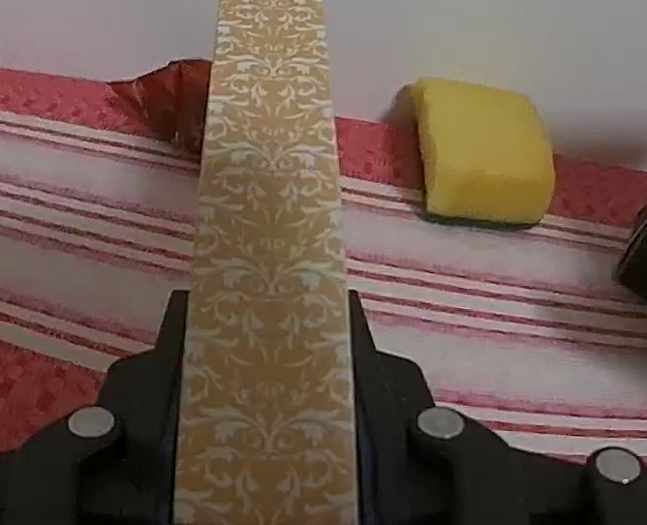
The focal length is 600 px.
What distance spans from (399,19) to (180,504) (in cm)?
22.6

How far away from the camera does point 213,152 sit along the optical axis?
4.38 inches

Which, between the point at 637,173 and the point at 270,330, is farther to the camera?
the point at 637,173

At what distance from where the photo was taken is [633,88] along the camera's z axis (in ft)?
0.851

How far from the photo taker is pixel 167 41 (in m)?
0.262

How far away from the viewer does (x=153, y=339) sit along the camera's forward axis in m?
0.184

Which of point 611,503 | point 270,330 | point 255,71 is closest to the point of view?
point 611,503

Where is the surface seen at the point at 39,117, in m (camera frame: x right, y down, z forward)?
(-0.133, -0.065, 0.251)

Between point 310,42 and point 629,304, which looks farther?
point 629,304

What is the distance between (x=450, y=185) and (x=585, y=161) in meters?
0.116

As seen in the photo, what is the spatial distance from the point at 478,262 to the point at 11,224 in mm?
180

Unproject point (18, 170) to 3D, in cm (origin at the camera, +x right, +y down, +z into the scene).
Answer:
(-12.7, -3.5, 22.5)

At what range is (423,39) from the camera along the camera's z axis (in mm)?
253

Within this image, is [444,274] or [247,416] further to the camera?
[444,274]

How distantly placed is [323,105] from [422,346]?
0.345ft

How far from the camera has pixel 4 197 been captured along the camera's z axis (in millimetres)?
213

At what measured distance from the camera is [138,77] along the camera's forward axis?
0.881 feet

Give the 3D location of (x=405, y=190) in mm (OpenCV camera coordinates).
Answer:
(35, -30, 253)

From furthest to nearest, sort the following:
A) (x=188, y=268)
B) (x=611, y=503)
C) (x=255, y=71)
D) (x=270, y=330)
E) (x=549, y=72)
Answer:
(x=549, y=72) > (x=188, y=268) > (x=255, y=71) > (x=270, y=330) > (x=611, y=503)

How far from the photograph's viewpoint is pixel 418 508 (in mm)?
77

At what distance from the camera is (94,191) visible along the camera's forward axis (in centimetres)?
22.4

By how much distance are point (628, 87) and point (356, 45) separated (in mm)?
138

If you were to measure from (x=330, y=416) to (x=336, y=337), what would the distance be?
13mm
